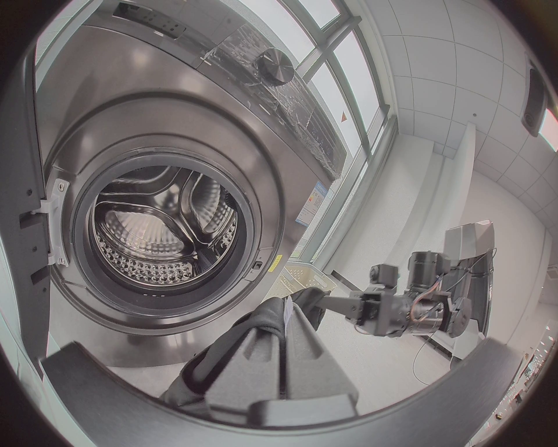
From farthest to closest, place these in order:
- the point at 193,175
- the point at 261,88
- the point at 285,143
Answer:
1. the point at 193,175
2. the point at 285,143
3. the point at 261,88

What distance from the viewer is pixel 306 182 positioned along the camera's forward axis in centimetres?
32.3

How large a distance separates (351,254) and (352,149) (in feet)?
4.947

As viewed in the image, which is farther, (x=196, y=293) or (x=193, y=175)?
(x=193, y=175)

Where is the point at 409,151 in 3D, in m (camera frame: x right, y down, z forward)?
(2.120, -1.168, 1.831)

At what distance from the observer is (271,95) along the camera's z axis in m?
0.181

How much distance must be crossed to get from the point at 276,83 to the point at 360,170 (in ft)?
6.983

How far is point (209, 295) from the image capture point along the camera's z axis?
11.94 inches

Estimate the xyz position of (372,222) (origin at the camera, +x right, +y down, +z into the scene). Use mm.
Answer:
(1398, -15, 2046)

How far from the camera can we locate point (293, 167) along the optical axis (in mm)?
282

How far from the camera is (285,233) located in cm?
36.0

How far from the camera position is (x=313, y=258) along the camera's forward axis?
7.158 feet

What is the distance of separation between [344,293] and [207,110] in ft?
7.963

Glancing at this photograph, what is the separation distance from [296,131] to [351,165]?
2058mm

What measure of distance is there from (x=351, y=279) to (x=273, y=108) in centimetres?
241.0

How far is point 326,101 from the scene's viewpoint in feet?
3.700

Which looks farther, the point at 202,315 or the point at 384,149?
the point at 384,149

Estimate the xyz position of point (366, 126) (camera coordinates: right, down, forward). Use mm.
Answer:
(1219, -1362, 1704)

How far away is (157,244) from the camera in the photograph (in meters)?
0.430

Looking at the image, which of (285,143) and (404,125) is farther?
(404,125)

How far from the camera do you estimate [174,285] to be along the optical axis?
308 millimetres

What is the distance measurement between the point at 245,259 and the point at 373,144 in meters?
2.525

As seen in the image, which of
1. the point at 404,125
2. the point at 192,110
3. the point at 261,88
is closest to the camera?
the point at 192,110
